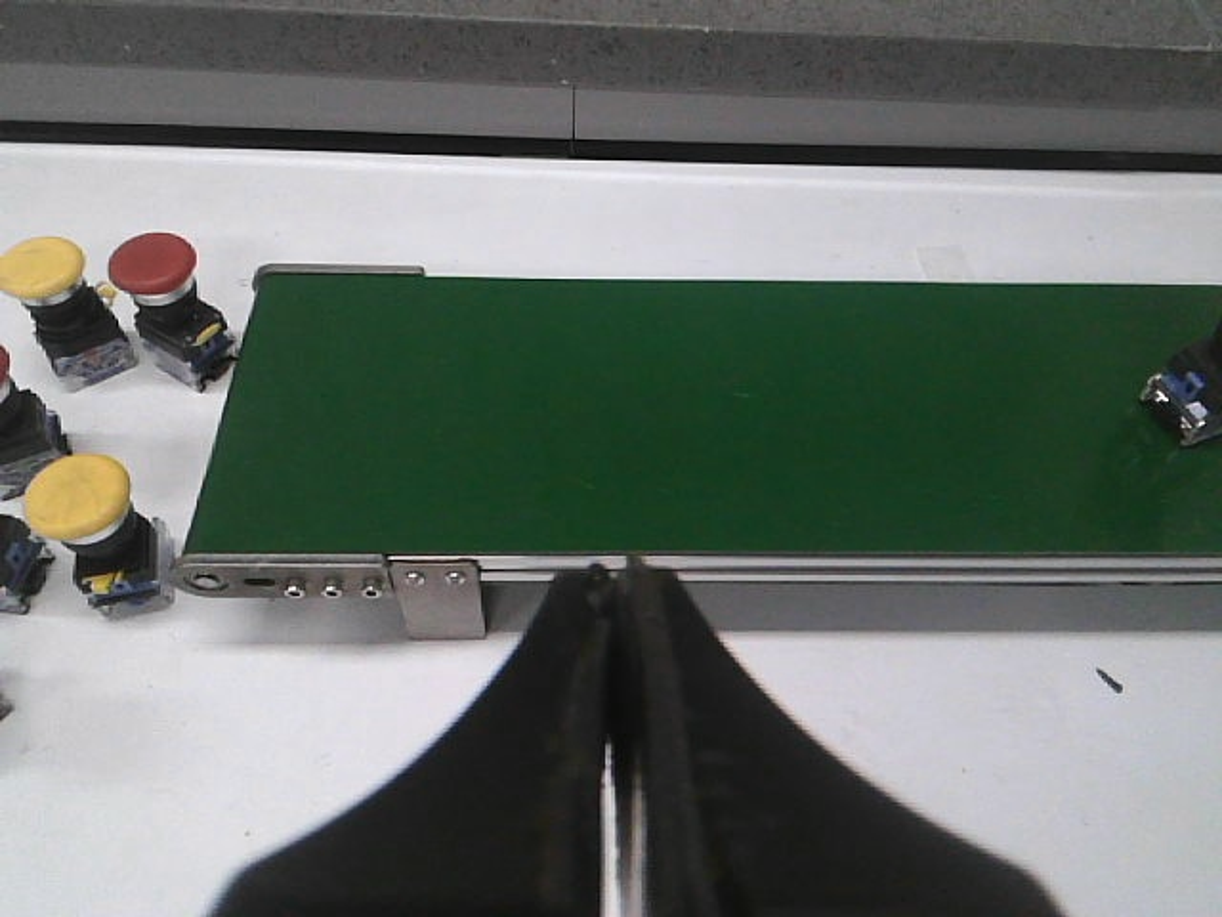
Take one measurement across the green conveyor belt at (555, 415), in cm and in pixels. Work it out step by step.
Real size ≈ 39.3 cm
Opposite edges: (226, 415), (1144, 417)
Size in pixels = √((1144 - 226)² + (417 - 415)²) = 918 px
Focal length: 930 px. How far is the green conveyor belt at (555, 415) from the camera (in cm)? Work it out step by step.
Depth = focal length × real size / size in pixels = 930 × 39.3 / 918 = 39.8 cm
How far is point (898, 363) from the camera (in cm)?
42.6
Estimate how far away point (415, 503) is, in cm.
36.8
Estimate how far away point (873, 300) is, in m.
0.449
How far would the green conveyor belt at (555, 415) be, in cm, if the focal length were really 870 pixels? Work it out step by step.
Depth = focal length × real size / size in pixels = 870 × 39.3 / 918 = 37.2 cm
